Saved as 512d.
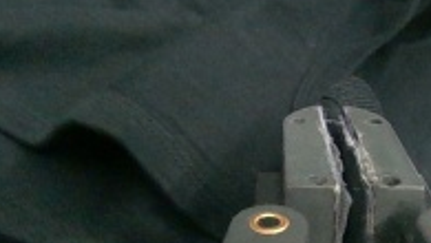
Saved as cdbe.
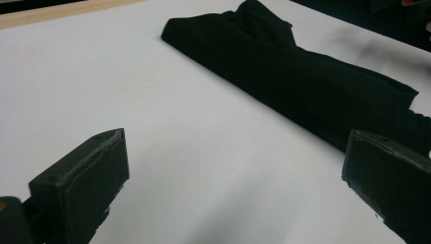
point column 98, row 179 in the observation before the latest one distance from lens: 178 mm
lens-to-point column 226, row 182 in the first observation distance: 178 mm
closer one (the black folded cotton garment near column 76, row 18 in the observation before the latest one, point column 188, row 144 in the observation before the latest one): point column 188, row 144 in the observation before the latest one
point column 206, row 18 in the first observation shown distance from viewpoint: 241 mm
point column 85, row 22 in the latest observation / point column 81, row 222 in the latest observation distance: 349 mm
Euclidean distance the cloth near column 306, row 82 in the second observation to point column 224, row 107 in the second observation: 103 mm
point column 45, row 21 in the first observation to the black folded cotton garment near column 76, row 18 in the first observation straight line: 13 mm
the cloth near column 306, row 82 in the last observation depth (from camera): 256 mm
